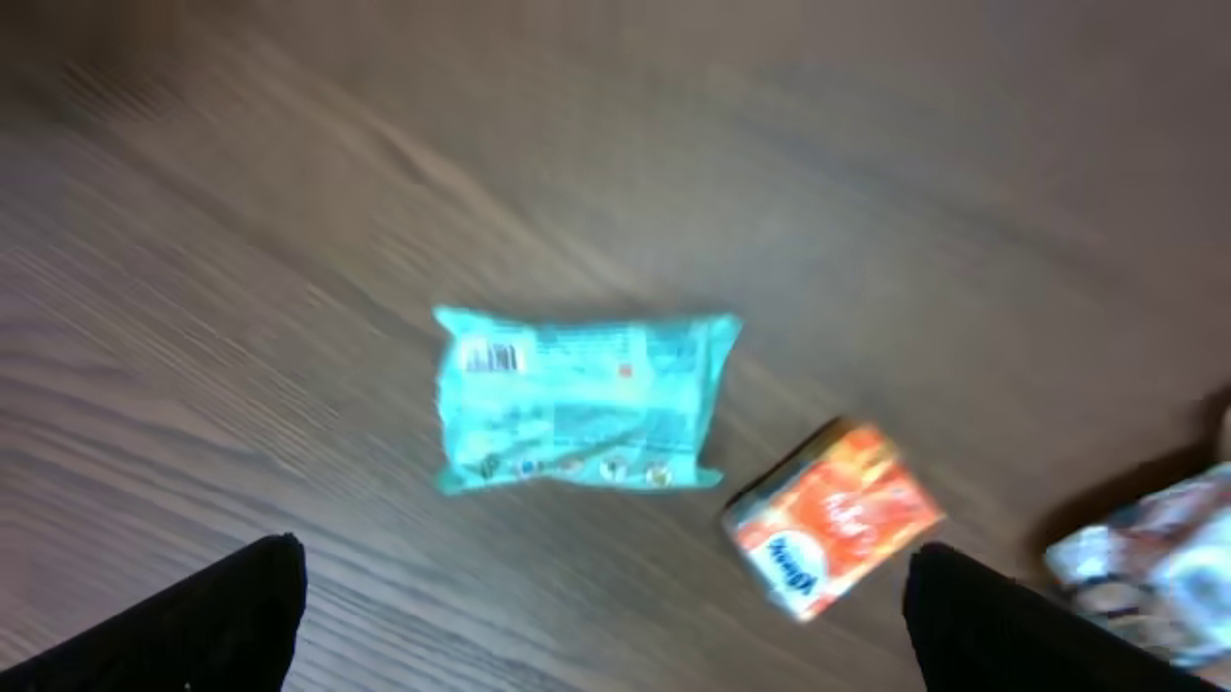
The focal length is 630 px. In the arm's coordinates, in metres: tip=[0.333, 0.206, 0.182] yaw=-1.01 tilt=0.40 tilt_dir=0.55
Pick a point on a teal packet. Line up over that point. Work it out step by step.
Teal packet: at (574, 404)
Going straight down, the gripper lands at: (610, 416)
Gap right in the image: about -0.016 m
Gap up in the image: about 0.004 m
Image right, in the arm's axes = (cos(yaw), sin(yaw)) = (cos(-1.01), sin(-1.01)) = (0.532, -0.847)
Image up, in the arm's axes = (-sin(yaw), cos(yaw)) = (0.847, 0.532)
Move = gap right * image right + gap up * image up = -0.016 * (0.532, -0.847) + 0.004 * (0.847, 0.532) = (-0.005, 0.016) m
New position = tip + move = (0.333, 0.206) + (-0.005, 0.016) = (0.328, 0.222) m
Distance to move = sqrt((-0.005)^2 + 0.016^2) = 0.017 m
Lined up before the move (within 0.02 m)? 0.017 < 0.02, so yes
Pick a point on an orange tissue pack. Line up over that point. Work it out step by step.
Orange tissue pack: at (835, 510)
Going straight down, the gripper lands at: (610, 416)
Gap right in the image: about 0.095 m
Gap up in the image: about -0.039 m
Image right, in the arm's axes = (cos(yaw), sin(yaw)) = (cos(-1.01), sin(-1.01)) = (0.532, -0.847)
Image up, in the arm's axes = (-sin(yaw), cos(yaw)) = (0.847, 0.532)
Move = gap right * image right + gap up * image up = 0.095 * (0.532, -0.847) + (-0.039) * (0.847, 0.532) = (0.018, -0.101) m
New position = tip + move = (0.333, 0.206) + (0.018, -0.101) = (0.351, 0.105) m
Distance to move = sqrt(0.018^2 + (-0.101)^2) = 0.103 m
Lined up before the move (within 0.02 m)? 0.103 >= 0.02, so no
